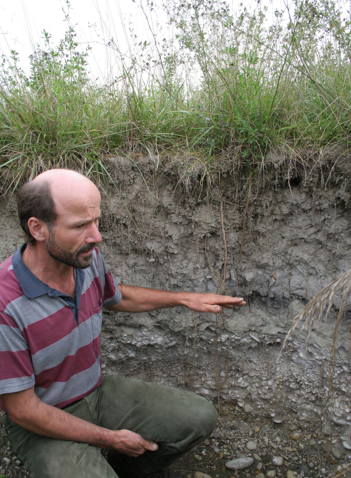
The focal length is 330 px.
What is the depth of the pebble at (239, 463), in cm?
232.8
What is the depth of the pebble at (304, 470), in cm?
225.0
